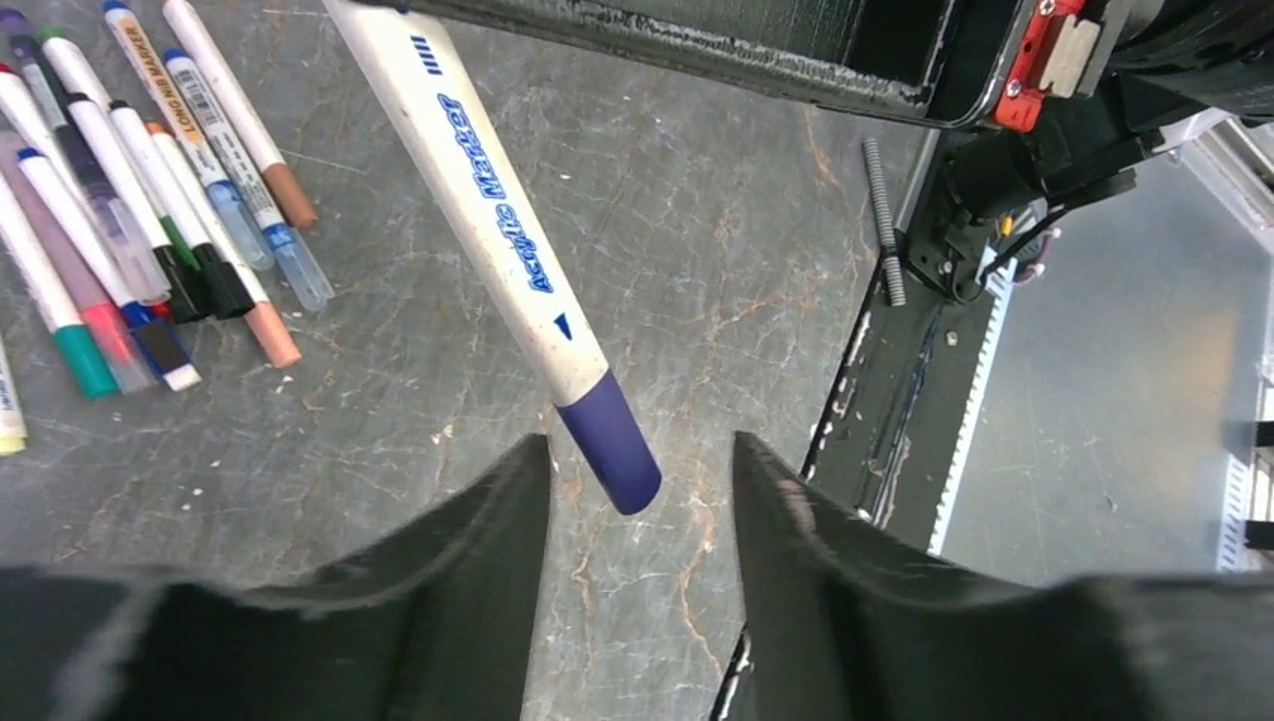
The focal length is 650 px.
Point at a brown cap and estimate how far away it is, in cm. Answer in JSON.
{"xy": [280, 181], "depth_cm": 30.9}
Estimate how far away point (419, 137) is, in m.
0.09
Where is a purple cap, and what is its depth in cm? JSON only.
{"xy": [598, 419], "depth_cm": 11.3}
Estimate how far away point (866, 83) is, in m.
0.09
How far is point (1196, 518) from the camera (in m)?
0.61
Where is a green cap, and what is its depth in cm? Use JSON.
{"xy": [72, 338], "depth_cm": 26.6}
